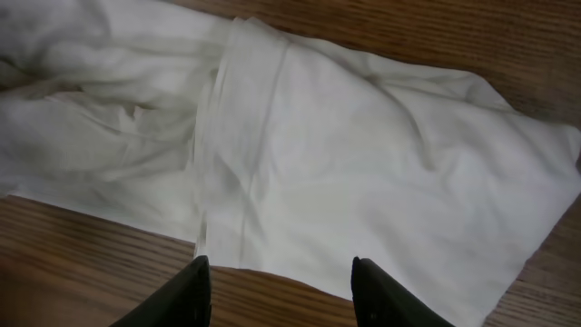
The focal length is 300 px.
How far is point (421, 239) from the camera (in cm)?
18.5
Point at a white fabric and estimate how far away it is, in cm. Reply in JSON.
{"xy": [428, 185], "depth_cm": 17.0}
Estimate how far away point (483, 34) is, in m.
0.16
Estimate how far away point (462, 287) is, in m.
0.19
